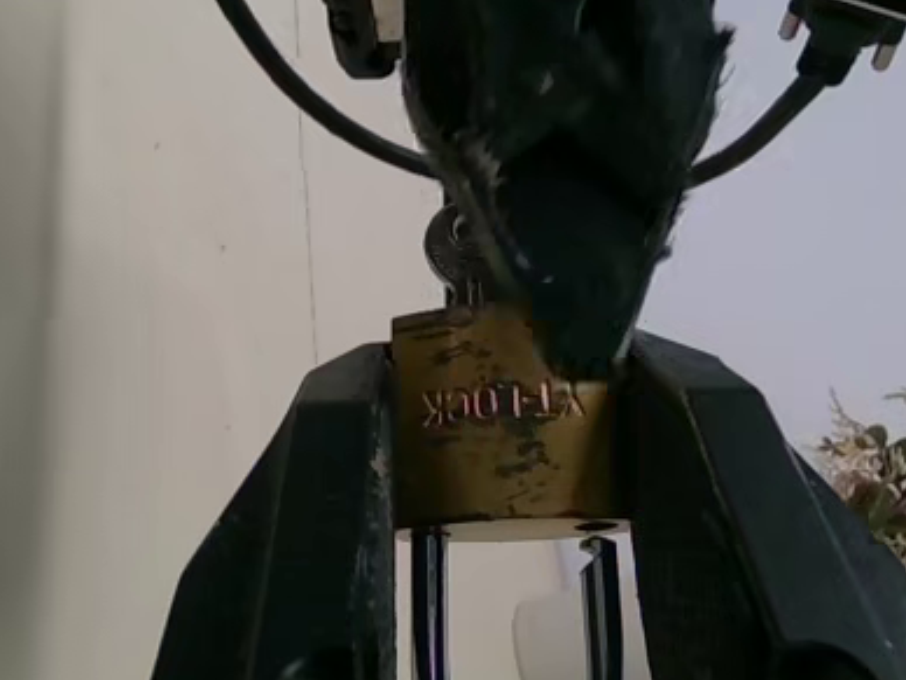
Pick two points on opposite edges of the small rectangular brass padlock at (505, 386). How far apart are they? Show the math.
Physical size ≈ 2.1 cm
Opposite edges: (503, 306), (510, 519)
Apparent size = √((510 - 503)² + (519 - 306)²) = 213 px
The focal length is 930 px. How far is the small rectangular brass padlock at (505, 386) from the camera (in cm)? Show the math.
Distance from the camera = focal length × physical size / apparent size = 930 × 2.1 / 213 = 9.2 cm
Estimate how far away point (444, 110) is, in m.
0.08
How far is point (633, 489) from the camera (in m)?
0.09
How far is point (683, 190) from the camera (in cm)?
7.6
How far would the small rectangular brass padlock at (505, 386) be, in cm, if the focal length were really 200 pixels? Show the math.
Distance from the camera = focal length × physical size / apparent size = 200 × 2.1 / 213 = 2.0 cm
